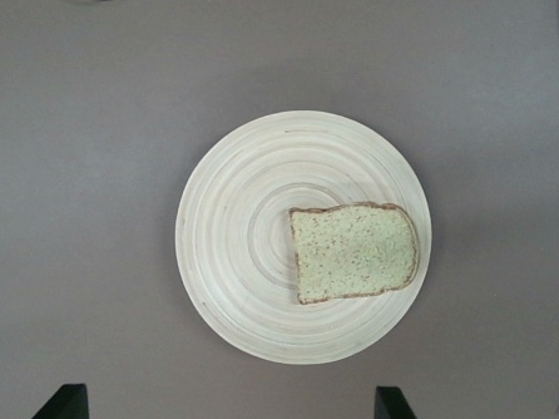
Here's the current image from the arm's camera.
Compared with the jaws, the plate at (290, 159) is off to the right.
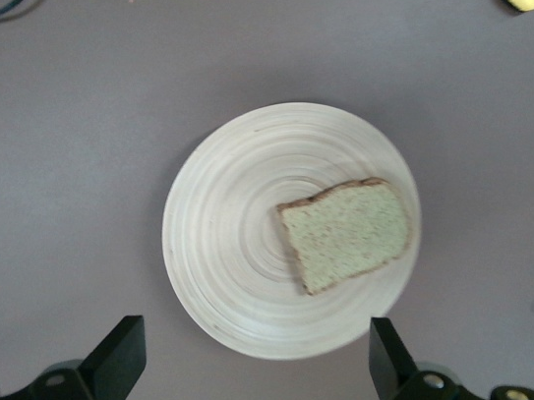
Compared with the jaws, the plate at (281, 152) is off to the right.
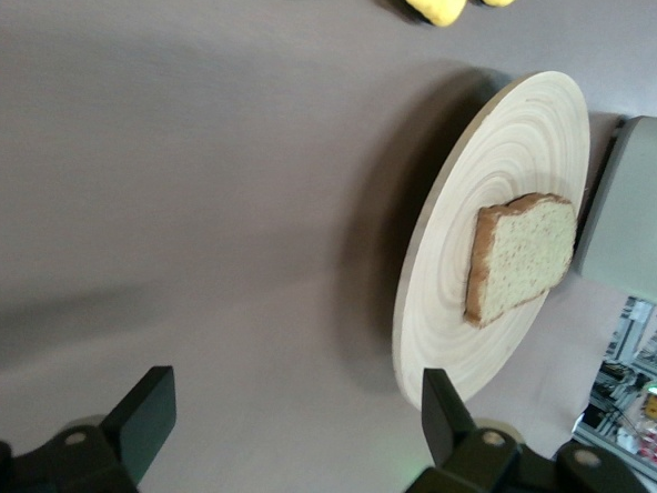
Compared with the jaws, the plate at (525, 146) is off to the right.
